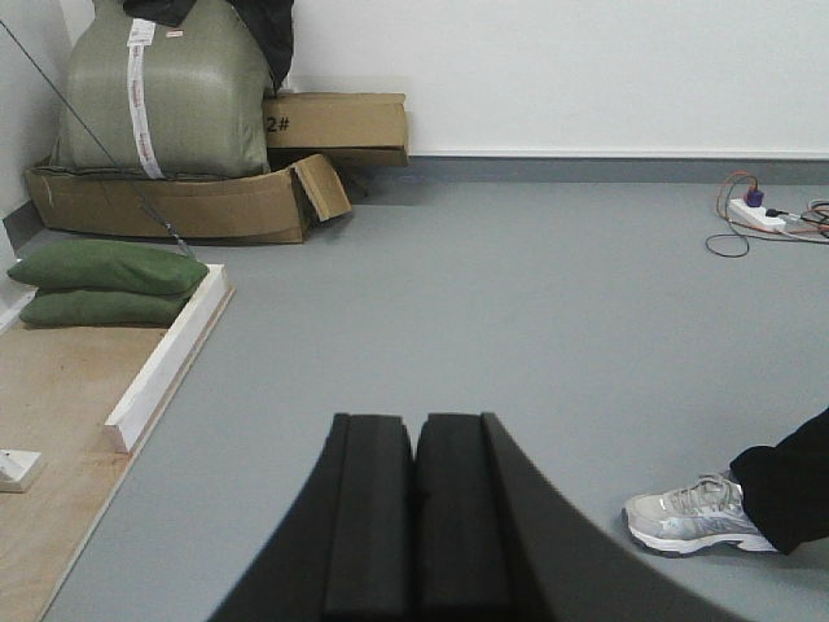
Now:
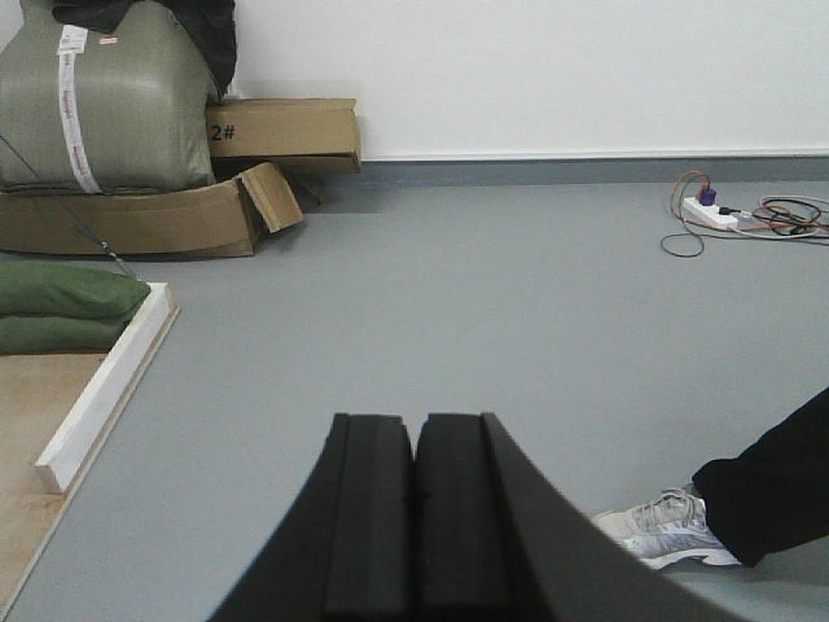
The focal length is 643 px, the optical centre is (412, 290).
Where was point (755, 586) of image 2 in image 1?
[789, 572]
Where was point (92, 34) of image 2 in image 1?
[159, 27]
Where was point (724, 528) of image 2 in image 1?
[760, 514]
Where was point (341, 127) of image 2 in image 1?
[390, 121]
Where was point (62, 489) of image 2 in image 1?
[128, 448]
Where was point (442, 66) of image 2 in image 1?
[491, 63]
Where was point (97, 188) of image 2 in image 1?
[160, 174]
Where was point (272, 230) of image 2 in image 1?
[322, 219]
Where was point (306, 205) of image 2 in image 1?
[354, 196]
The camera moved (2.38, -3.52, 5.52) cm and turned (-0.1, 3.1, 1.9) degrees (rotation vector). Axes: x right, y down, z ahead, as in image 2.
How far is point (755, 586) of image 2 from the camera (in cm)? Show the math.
Match in image 1: (789, 572)
Lens distortion: small
Corrected for the turn = (789, 572) rotated by (0.1, -3.1, -1.9) degrees = (752, 551)
Disparity in y = 551 - 586 = -35 px
Pixels from centre = 551 - 290 = 261 px
Depth = (focal length * move down - pixels from centre * move ahead) / disparity = (643 * (-3.52) - 261 * 5.52) / (-35) = (-2263.36 - 1440.72) / (-35) = -3704.08 / (-35) = 105.8 cm
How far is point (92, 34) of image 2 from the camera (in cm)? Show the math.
Match in image 1: (159, 27)
Lens distortion: small
Corrected for the turn = (159, 27) rotated by (0.1, -3.1, -1.9) degrees = (109, 29)
Disparity in x = 109 - 92 = 17 px
Pixels from centre = 109 - 412 = -303 px
Depth = (focal length * move right - pixels from centre * move ahead) / disparity = (643 * 2.38 - (-303) * 5.52) / 17 = (1530.34 - (-1672.56)) / 17 = 3202.9 / 17 = 188.4 cm
